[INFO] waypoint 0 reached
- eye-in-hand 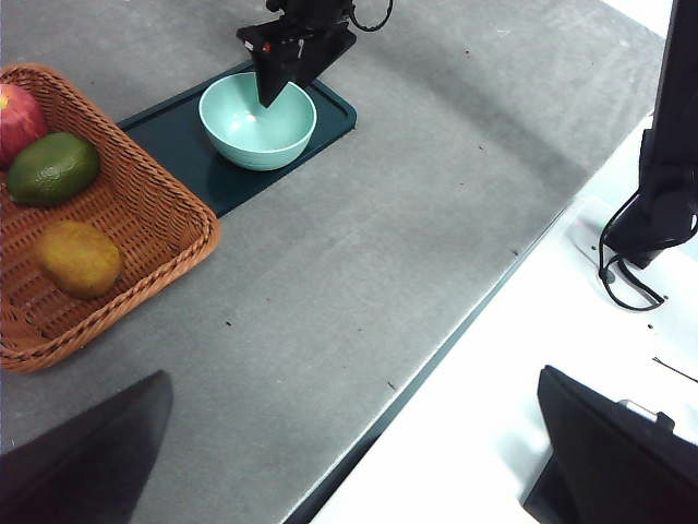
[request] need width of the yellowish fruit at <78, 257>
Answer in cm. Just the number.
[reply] 6.8
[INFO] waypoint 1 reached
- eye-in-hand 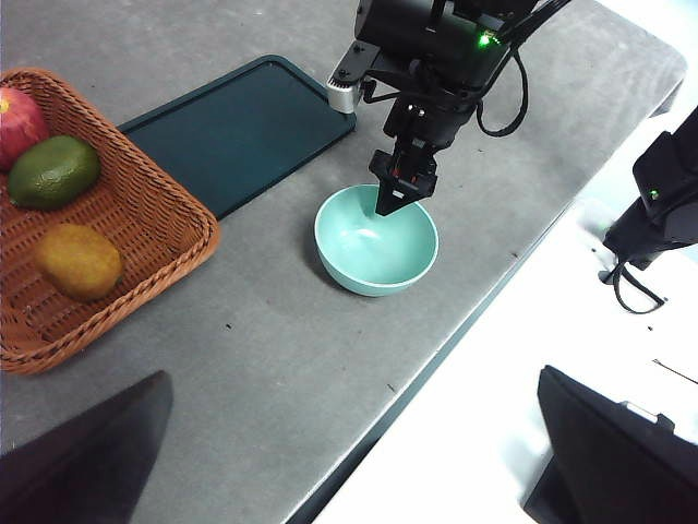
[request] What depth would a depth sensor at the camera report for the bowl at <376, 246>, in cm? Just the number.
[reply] 51.8
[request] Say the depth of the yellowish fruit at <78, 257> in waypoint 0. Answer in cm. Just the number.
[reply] 40.0
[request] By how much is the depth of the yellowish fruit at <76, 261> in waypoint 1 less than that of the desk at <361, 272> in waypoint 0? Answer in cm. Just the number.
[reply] 10.2
